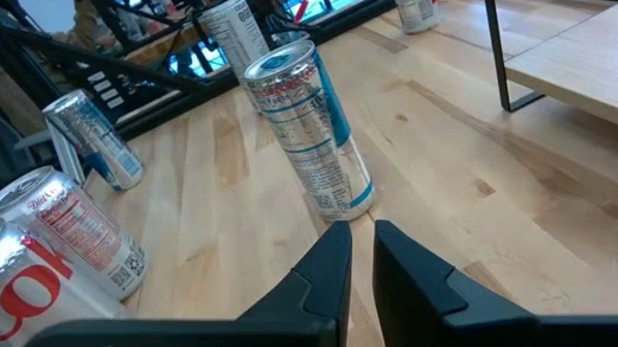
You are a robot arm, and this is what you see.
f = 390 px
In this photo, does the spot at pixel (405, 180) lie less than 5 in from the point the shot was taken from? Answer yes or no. no
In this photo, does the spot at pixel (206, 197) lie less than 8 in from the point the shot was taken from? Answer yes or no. no
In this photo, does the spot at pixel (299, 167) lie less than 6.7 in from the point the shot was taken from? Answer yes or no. no
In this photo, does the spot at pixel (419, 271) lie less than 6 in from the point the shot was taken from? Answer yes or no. yes
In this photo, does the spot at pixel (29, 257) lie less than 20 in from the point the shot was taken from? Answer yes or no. yes
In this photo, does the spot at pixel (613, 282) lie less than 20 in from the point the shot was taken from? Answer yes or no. yes
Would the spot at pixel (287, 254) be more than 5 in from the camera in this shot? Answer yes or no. yes
